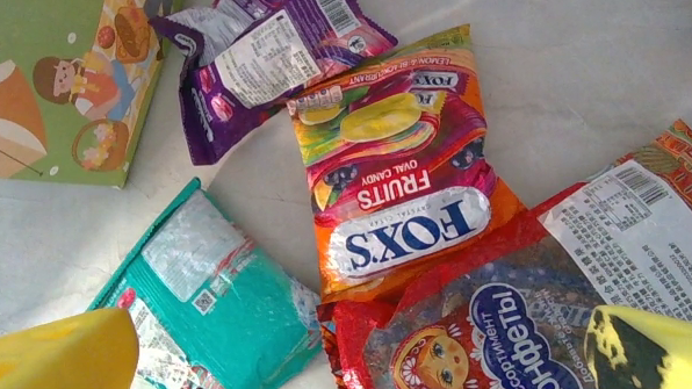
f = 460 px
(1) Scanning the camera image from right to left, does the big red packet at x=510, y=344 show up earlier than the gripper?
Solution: yes
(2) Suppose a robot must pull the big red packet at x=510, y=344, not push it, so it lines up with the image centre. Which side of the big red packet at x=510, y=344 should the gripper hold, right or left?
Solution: left
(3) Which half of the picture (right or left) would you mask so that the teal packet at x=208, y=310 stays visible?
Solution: right
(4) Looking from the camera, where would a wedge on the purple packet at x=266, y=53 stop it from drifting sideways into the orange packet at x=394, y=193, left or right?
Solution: right
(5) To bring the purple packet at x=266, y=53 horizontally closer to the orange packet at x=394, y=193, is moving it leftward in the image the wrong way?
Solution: yes
